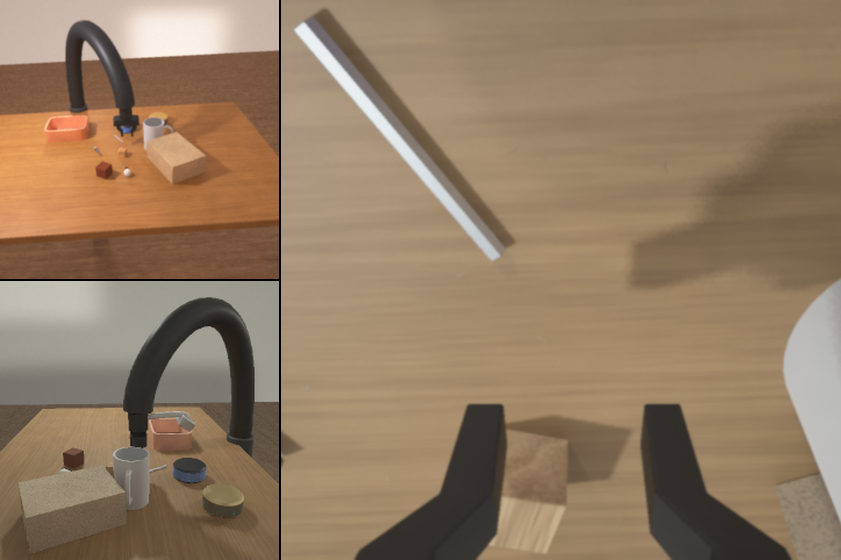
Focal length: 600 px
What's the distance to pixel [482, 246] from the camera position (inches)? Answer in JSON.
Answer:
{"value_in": 6.3}
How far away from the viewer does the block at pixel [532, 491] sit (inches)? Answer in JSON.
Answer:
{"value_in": 7.4}
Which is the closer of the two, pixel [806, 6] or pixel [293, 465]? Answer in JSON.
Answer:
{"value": "pixel [806, 6]"}
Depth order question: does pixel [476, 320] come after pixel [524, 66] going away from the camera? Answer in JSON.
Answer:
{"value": true}
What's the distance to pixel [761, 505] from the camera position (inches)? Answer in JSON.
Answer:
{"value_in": 8.9}
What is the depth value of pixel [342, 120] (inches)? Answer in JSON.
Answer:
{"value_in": 5.7}
